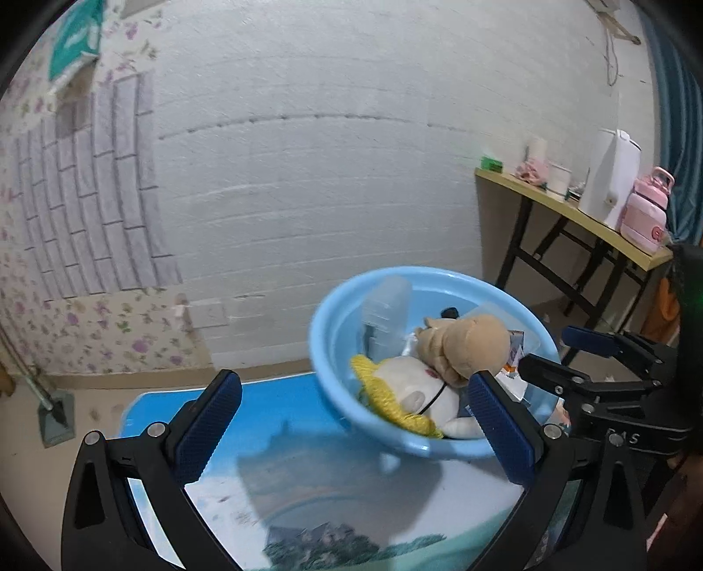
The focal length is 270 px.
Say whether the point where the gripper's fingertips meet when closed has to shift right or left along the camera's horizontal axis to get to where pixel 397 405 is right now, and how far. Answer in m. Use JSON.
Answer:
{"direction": "right", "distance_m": 0.029}

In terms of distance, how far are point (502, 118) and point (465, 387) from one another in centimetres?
85.0

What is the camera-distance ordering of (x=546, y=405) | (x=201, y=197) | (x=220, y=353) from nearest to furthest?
(x=546, y=405), (x=201, y=197), (x=220, y=353)

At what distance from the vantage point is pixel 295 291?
2.538ft

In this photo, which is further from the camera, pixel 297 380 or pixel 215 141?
pixel 215 141

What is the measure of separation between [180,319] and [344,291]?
656 millimetres

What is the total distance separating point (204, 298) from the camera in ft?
2.276

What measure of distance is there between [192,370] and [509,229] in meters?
1.281

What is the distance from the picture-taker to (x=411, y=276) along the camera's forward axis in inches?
13.27

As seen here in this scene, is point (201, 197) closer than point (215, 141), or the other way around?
point (215, 141)

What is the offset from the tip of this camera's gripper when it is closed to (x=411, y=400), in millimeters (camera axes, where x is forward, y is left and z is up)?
(32, -38, -35)

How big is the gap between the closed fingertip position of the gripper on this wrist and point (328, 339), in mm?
122

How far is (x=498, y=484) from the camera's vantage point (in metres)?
0.186

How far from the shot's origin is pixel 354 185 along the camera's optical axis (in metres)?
0.646

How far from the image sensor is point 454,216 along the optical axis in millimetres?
784

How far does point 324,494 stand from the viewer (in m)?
0.189

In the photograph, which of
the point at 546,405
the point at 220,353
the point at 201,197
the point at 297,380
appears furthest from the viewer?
the point at 220,353

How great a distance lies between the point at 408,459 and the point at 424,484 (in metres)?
0.032

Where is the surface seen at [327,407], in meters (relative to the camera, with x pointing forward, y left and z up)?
(0.274, 0.027, -0.123)

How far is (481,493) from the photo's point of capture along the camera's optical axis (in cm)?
18.1

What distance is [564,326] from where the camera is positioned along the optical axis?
119.1 centimetres

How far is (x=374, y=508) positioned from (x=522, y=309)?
267 mm

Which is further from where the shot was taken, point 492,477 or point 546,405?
point 492,477

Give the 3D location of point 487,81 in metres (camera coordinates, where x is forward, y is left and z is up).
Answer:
(0.534, -0.401, 0.628)

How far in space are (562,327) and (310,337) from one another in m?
1.571

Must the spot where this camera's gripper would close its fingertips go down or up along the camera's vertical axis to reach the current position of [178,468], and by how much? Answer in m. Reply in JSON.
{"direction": "down", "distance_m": 0.019}

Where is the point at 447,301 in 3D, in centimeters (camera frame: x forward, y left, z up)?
(33.6, -12.4, -1.1)
